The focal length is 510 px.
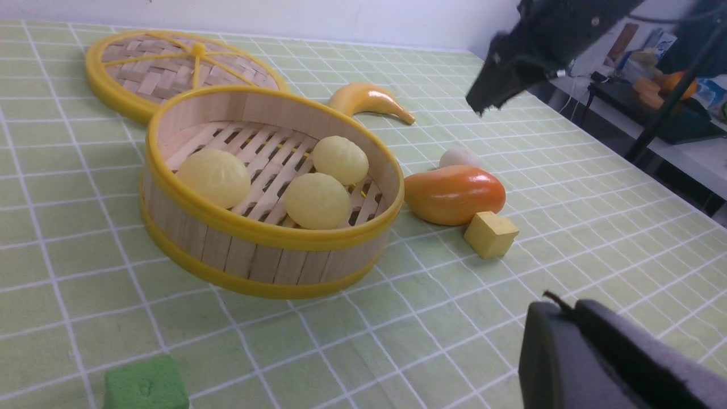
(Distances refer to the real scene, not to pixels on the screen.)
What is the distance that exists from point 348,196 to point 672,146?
924 mm

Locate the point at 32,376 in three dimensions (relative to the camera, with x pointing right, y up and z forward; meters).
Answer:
(-0.190, -0.094, 0.291)

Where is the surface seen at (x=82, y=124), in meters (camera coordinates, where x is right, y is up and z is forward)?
(-0.266, 0.082, 0.484)

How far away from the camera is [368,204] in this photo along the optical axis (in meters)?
0.49

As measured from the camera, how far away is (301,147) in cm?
53.4

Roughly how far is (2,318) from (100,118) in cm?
24.6

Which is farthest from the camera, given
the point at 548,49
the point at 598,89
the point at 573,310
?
the point at 598,89

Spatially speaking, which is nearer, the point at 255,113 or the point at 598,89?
the point at 255,113

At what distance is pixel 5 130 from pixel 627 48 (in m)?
1.49

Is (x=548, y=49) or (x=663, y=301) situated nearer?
(x=548, y=49)

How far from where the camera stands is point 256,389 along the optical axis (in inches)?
13.08

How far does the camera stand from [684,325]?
1.888 ft

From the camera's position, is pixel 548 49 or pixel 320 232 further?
pixel 548 49

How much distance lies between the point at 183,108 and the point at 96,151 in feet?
0.28

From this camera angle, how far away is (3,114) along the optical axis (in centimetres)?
45.6

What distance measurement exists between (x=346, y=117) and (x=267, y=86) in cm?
13.2

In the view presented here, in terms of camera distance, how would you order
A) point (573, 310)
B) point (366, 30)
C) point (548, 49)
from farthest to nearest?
point (366, 30), point (548, 49), point (573, 310)

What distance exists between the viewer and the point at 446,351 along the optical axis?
41.8 cm

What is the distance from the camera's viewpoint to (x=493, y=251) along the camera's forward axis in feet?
1.75

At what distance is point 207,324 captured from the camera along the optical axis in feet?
1.18

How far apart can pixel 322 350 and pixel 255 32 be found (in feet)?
1.95

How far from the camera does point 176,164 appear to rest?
0.44 meters

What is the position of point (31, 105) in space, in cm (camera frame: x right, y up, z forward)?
(-31.1, 9.8, 47.8)
